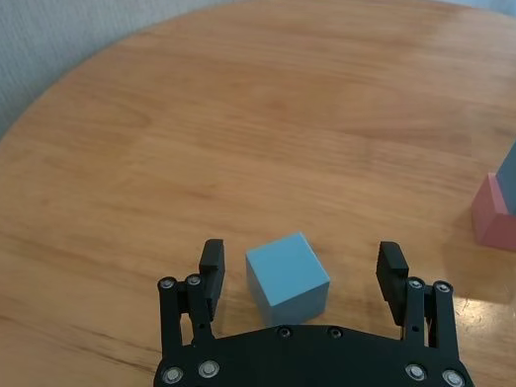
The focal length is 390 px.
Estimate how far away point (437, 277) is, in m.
0.208
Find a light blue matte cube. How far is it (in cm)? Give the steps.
Position in the image: (287, 277)
Edge pixels: (271, 243), (305, 319)
Span in the image = sqrt((305 - 271)^2 + (319 - 243)^2) = 83 px
Physical span ≈ 4.0 cm
Depth = focal length * physical span / span in the image = 390 * 4.0 / 83 = 18.8 cm
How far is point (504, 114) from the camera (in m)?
0.320
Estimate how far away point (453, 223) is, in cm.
23.5
